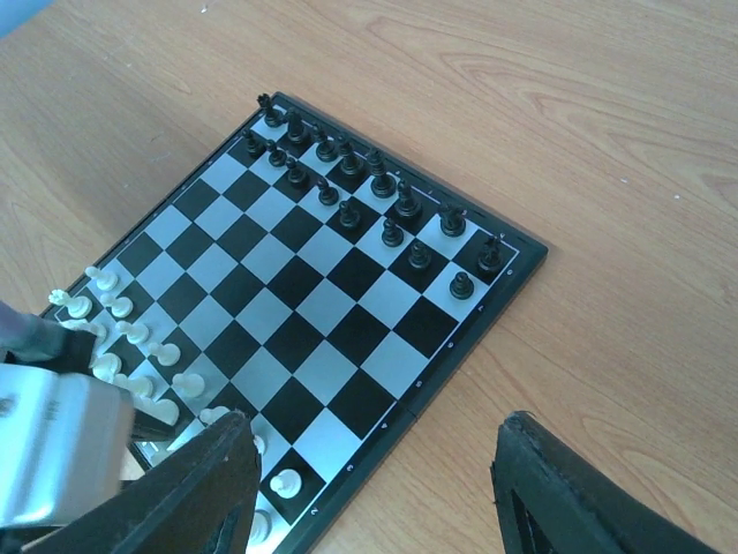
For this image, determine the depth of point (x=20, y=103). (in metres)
It's about 0.514 metres away.
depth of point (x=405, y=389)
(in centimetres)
Somewhere near 28.1 centimetres.
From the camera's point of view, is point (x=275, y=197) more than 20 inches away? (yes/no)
No.
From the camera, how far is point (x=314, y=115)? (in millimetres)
About 393 millimetres.
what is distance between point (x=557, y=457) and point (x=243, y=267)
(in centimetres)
30.1 centimetres or so.
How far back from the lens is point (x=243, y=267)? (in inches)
The depth is 13.4 inches.
